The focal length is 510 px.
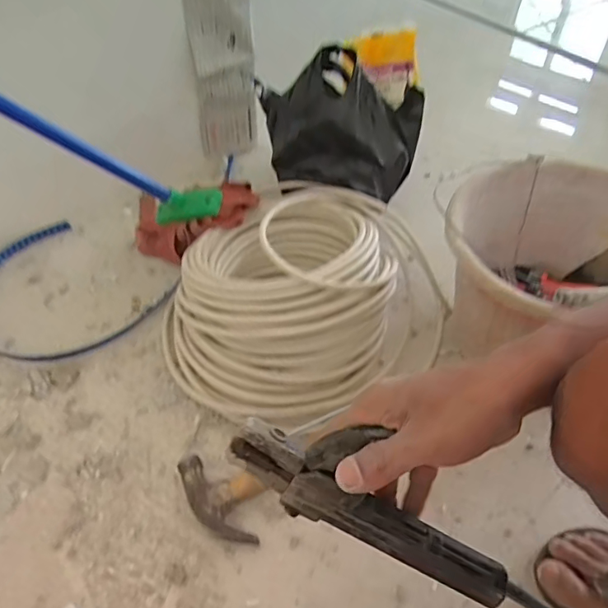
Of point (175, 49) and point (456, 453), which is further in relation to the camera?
point (175, 49)

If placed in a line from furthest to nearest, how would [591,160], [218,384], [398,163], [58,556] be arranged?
[591,160] > [398,163] > [218,384] > [58,556]

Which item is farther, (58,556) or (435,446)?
(58,556)

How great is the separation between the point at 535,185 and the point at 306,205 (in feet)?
0.986

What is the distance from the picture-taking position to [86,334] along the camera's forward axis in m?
0.710

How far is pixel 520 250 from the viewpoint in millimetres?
704

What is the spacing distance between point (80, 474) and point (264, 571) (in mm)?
234

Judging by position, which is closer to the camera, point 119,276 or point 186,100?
point 119,276

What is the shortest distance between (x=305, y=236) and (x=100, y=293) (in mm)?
314

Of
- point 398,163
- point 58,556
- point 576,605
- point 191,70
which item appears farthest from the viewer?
point 191,70

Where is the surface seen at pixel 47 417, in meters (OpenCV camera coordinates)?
(-0.314, 0.138, 0.621)

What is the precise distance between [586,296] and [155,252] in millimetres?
606

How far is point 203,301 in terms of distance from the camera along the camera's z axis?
2.040 ft

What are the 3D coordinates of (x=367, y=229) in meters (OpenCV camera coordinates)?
(0.086, -0.102, 0.693)

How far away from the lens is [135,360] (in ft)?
2.220

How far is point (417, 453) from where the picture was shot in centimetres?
27.8

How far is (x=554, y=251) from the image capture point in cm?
69.1

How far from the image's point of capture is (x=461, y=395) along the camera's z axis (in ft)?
0.913

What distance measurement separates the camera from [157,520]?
540mm

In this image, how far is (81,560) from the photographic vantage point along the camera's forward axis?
1.678 ft

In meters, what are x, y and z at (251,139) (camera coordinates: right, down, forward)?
(-0.106, -0.332, 1.027)

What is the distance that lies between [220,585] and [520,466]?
1.108 ft

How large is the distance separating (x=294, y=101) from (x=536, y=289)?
425 mm
